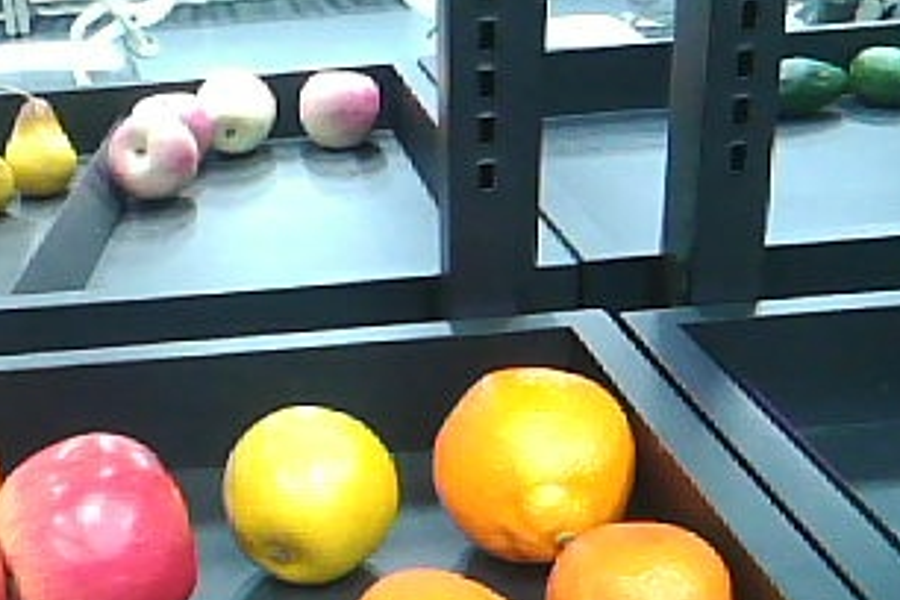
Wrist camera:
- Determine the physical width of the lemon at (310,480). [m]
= 0.081
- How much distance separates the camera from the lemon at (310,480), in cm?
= 66.6
